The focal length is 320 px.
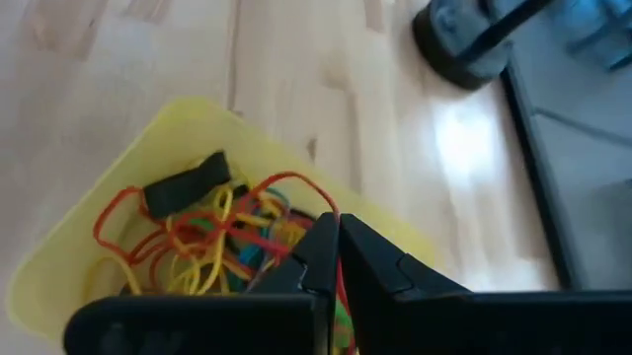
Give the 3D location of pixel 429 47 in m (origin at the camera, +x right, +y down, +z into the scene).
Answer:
(0.134, -0.151, 0.374)

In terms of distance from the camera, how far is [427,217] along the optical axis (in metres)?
0.297

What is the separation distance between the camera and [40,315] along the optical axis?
0.551ft

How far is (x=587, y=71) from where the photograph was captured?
2.620 meters

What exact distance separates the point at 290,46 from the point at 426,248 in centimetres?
22.4

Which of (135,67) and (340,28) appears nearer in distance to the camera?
(135,67)

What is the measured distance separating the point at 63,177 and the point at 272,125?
0.144 meters

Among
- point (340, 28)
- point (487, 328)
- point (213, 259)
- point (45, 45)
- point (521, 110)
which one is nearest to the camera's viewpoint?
point (487, 328)

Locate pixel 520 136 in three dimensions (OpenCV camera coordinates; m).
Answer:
(0.257, -0.050, 0.397)

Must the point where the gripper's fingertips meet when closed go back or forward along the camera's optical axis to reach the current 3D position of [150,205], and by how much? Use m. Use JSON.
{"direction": "forward", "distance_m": 0.080}

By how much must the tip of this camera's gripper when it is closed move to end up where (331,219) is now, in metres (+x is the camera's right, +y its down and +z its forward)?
(-0.005, -0.005, -0.007)

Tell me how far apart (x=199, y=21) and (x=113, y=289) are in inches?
8.64

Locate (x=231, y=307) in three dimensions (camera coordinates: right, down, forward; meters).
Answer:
(-0.009, 0.014, 0.034)

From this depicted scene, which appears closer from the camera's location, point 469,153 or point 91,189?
point 91,189

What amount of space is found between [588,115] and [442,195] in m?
2.799

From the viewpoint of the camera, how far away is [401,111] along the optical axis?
33.4 cm

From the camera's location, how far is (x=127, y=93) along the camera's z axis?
228 mm

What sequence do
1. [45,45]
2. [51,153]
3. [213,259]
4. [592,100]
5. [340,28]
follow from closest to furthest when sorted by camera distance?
[213,259]
[51,153]
[45,45]
[340,28]
[592,100]

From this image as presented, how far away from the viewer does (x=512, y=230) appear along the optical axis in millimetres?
336

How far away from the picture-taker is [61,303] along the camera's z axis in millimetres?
173

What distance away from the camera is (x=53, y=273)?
0.176m

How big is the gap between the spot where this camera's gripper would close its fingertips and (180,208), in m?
0.126

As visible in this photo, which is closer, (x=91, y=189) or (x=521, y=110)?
(x=91, y=189)

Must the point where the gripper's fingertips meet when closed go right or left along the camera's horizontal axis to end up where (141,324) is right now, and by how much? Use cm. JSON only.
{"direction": "left", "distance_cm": 2.9}

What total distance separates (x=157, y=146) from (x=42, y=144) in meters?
0.064

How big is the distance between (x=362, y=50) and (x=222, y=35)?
0.148 meters

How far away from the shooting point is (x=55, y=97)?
0.208m
